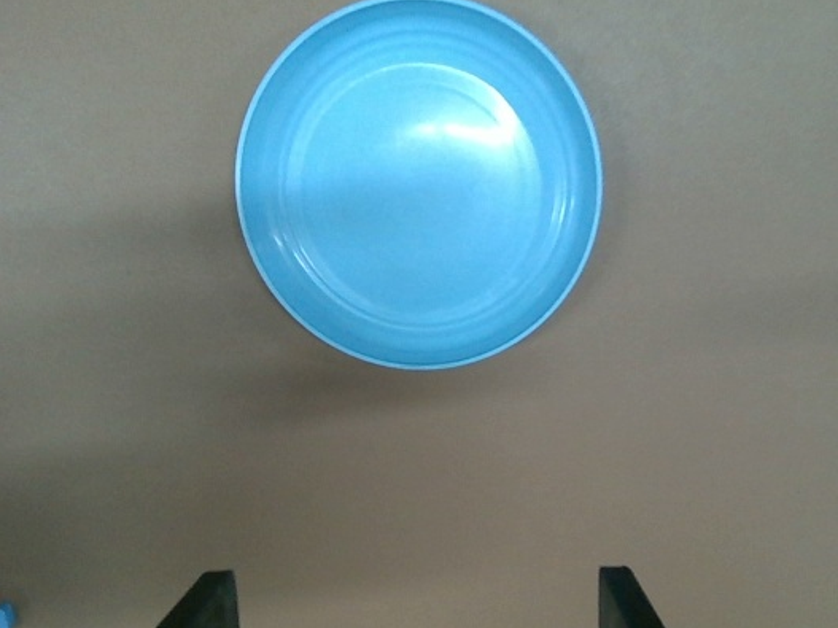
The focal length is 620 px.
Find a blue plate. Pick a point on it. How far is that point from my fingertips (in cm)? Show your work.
Where the fingertips would meet: pixel (419, 576), depth: about 16.4 cm
Blue plate: pixel (419, 159), depth: about 34.7 cm
Forward = object depth - fingertip depth = 34.7 - 16.4 = 18.3 cm
Right of the fingertips: about -1.2 cm
Down from the fingertips: about -16.9 cm
Straight-line distance = sqrt(forward^2 + right^2 + down^2) = sqrt(18.3^2 + (-1.2)^2 + (-16.9)^2) = 24.9 cm
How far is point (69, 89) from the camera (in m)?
0.337
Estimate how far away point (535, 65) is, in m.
0.321
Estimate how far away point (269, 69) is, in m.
0.309
